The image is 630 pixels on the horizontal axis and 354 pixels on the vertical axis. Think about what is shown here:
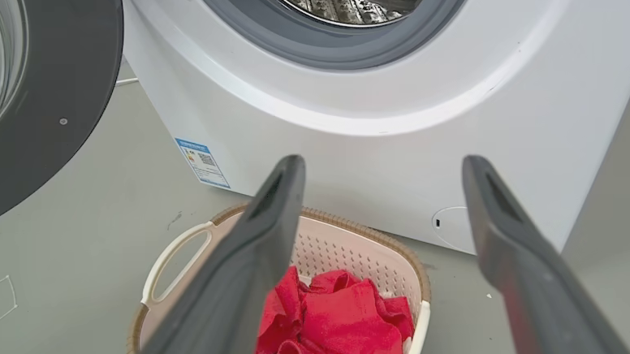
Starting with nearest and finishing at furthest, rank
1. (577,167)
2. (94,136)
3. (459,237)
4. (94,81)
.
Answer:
(577,167), (94,81), (459,237), (94,136)

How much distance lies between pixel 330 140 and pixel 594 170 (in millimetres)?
303

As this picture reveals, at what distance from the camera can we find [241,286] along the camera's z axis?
0.273 ft

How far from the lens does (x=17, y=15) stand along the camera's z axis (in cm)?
40.1

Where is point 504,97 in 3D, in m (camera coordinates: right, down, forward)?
(0.176, -0.073, 0.354)

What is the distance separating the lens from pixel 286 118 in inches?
20.80

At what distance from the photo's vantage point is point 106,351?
2.091 feet

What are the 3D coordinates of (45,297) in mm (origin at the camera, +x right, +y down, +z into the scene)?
(-434, 194, 730)

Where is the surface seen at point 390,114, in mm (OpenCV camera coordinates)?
(86, -71, 458)

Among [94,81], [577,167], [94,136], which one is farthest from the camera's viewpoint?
[94,136]

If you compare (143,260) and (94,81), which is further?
(143,260)

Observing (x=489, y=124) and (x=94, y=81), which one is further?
(x=94, y=81)

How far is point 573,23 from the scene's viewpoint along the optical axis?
0.911ft

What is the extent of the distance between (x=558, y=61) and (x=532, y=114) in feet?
0.20

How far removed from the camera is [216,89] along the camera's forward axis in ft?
1.79

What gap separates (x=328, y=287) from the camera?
0.55 metres

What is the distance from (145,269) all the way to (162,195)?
0.17 metres

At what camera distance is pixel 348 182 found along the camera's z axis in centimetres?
57.1

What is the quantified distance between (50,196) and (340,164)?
2.229 ft

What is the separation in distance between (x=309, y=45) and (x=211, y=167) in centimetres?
34.6

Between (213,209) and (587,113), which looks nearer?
(587,113)

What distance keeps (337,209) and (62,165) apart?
35.3 centimetres

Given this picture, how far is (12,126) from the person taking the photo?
447 millimetres
